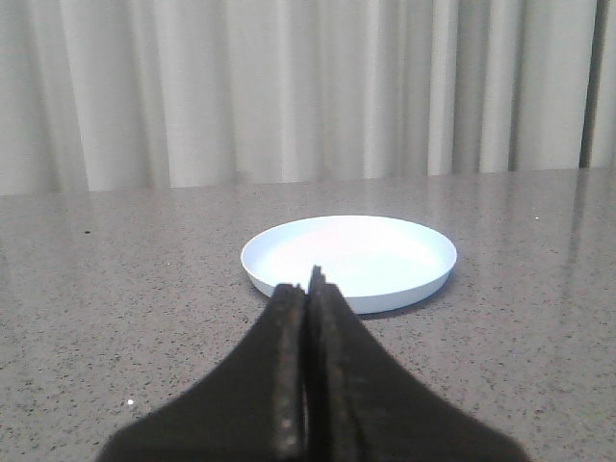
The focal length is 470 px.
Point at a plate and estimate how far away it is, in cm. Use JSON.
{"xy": [348, 262], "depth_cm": 43.6}
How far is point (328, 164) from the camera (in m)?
0.786
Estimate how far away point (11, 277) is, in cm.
44.4
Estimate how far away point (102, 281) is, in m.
0.424
